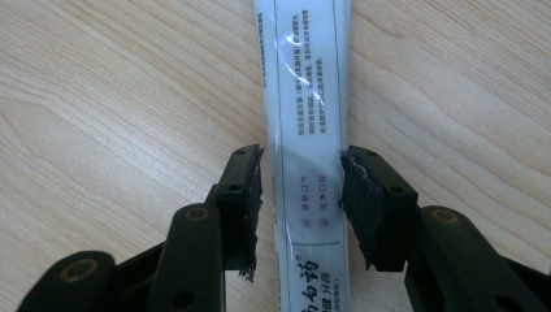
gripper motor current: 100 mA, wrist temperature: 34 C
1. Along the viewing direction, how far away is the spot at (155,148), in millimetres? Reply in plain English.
The distance from the camera to the spot at (155,148) is 133 mm.
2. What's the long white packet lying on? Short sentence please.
It's lying on a light wood-grain surface.
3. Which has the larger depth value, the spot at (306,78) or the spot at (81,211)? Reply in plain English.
Of the pair the spot at (306,78) and the spot at (81,211), the one farther out is the spot at (81,211).
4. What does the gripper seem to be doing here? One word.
Grasping
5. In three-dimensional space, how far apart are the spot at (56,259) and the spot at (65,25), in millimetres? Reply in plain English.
distance from the spot at (56,259) to the spot at (65,25) is roughly 112 mm
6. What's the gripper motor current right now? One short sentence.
The gripper motor current is 100 mA.
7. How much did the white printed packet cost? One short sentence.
I can't tell its price from the photo.
